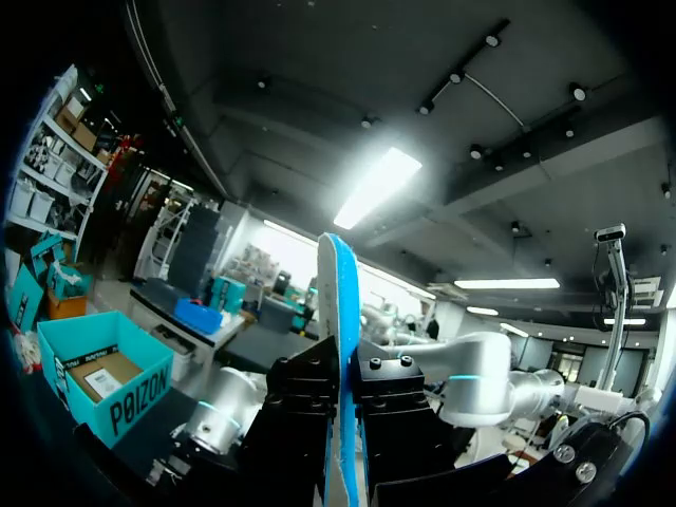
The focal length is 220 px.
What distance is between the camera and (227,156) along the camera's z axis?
392.5cm

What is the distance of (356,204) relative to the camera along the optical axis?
2.902 metres

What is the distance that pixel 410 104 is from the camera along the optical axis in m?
1.889

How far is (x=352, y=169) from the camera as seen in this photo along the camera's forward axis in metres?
3.646

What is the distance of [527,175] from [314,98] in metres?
2.621

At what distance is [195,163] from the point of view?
4006 millimetres

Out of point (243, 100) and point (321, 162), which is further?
point (321, 162)

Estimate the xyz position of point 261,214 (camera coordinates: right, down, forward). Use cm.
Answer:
(-256.9, -139.5, 617.3)

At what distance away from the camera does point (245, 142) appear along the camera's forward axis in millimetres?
3776

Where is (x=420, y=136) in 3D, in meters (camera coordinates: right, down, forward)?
(0.887, -1.526, 2.309)

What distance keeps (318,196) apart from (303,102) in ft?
9.839

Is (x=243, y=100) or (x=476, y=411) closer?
(x=476, y=411)

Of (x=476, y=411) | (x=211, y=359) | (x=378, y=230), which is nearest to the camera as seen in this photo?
(x=476, y=411)

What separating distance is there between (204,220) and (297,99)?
2062 millimetres

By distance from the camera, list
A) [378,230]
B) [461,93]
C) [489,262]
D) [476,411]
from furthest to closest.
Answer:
[378,230] → [489,262] → [461,93] → [476,411]

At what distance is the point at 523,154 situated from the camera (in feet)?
4.797

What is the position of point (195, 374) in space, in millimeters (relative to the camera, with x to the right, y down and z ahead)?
(-1275, 944, 1371)

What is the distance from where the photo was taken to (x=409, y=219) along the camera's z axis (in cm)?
403.3

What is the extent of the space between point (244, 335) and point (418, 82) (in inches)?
107.15

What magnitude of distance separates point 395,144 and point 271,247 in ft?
16.217

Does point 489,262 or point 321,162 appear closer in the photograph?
point 321,162

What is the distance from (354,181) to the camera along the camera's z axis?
4.006 m

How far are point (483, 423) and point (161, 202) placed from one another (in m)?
5.378
